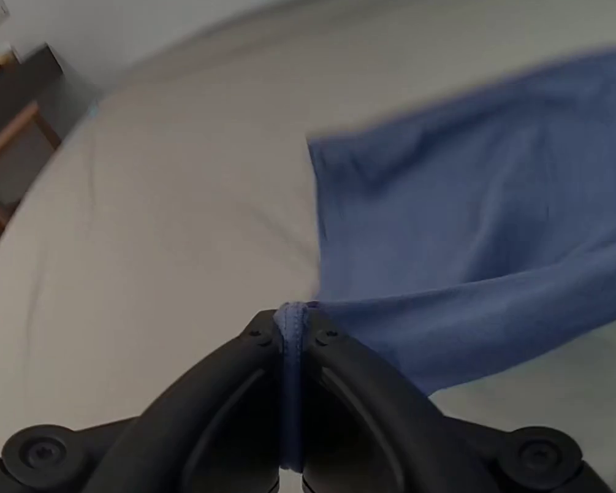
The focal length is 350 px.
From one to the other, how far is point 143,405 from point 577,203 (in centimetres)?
42.9

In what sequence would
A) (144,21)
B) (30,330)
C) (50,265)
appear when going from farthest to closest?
(144,21) → (50,265) → (30,330)

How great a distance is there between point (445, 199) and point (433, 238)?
0.043 meters

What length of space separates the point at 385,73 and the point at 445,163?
0.890ft

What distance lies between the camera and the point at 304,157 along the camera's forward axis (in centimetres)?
43.4

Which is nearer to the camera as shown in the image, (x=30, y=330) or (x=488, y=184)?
(x=488, y=184)

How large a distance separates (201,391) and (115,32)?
1.352 m

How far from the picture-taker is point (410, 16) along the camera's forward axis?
0.650m

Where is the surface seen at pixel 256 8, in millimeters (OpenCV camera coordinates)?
(-169, -783, 958)

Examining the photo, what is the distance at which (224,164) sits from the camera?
1.552 feet

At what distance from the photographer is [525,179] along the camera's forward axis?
0.936 feet

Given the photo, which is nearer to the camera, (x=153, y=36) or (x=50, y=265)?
(x=50, y=265)

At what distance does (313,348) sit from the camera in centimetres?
9.3

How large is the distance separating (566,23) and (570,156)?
18.10 inches

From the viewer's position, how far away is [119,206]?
482 mm

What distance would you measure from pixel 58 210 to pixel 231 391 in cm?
64.1

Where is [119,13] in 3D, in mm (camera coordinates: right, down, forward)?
(-670, -782, 900)

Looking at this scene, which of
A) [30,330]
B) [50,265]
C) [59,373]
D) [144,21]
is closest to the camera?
[59,373]

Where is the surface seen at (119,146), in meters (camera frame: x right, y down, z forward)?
(-0.383, -0.187, 0.618)

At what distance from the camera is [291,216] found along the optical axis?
0.378m

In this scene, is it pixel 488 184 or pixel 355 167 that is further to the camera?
pixel 355 167

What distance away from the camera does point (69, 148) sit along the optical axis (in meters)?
0.717

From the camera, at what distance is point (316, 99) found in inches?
20.43
